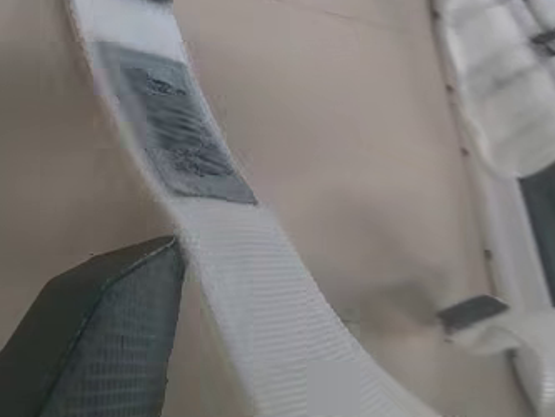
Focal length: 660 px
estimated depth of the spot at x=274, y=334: 10.6 cm
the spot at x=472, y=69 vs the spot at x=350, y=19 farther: the spot at x=472, y=69
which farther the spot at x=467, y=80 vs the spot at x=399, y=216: the spot at x=467, y=80
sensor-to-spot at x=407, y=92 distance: 27.8 cm
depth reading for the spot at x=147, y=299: 8.7 cm
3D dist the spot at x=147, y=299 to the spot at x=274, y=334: 2.6 cm
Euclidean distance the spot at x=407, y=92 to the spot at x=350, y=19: 4.5 cm
